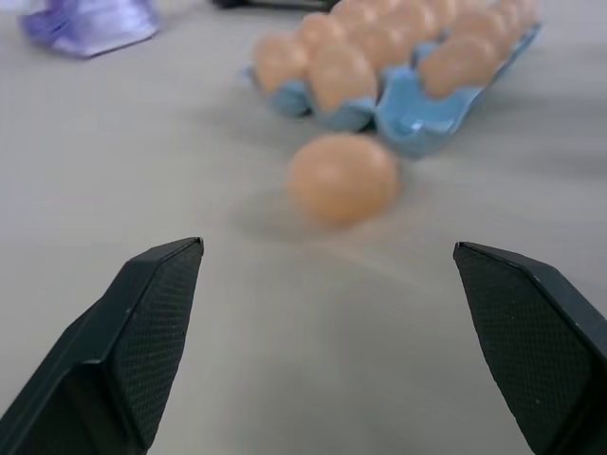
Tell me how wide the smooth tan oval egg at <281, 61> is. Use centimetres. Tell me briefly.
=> Somewhere near 4 centimetres.
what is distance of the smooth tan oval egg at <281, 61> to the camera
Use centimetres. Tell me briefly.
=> Around 25 centimetres.
